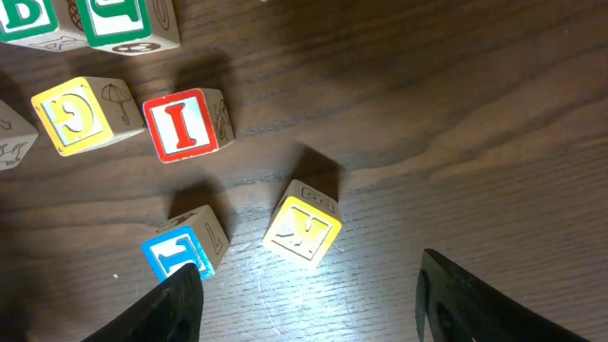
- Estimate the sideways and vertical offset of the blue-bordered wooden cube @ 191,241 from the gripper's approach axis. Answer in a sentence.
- To line the gripper up with the blue-bordered wooden cube @ 191,241 in its own frame, it should move 5.6 cm left and 2.7 cm down.
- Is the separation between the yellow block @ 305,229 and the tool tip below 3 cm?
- No.
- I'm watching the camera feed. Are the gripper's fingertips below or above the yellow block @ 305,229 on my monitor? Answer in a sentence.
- The gripper's fingertips appear below the yellow block @ 305,229 in the photo.
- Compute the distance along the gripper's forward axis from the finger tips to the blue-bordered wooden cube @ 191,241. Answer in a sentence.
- The gripper's remaining advance to be level with the blue-bordered wooden cube @ 191,241 is 5.4 cm.
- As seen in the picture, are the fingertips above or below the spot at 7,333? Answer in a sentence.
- In the picture, the fingertips are above the spot at 7,333.
